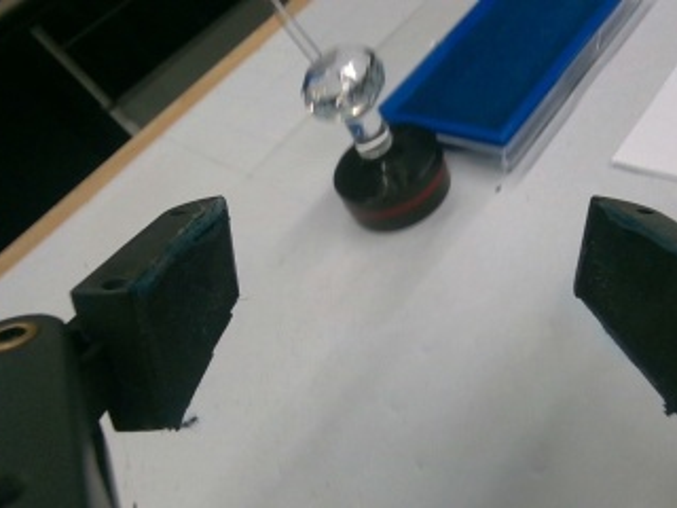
What's the range from the camera to point <540, 286>?
=> Roughly 162 mm from the viewpoint.
what is distance of the round black stamp at <383, 159> to the camera
=> About 205 mm.
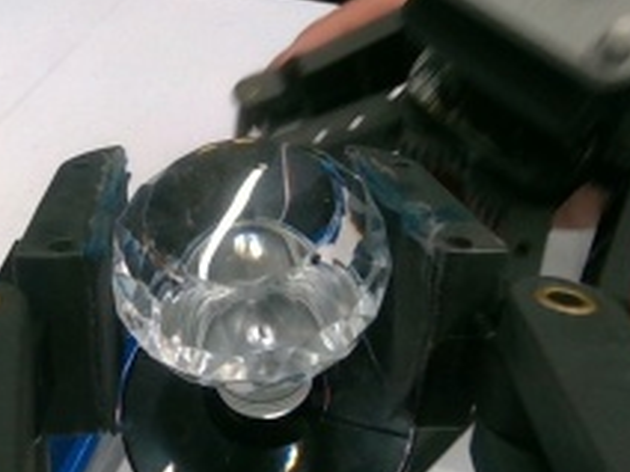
What's the range from the camera to point <387, 117>?
=> Roughly 185 mm from the viewpoint.
what is distance of point <432, 218> to the camera
=> About 91 mm.
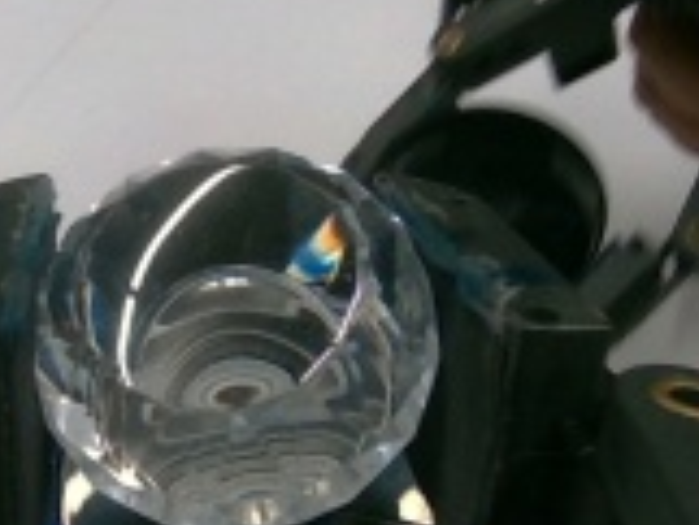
What's the range from the camera to point <54, 49>?
=> Roughly 425 mm from the viewpoint.
what is distance of point <41, 141> to the camera
=> About 379 mm.
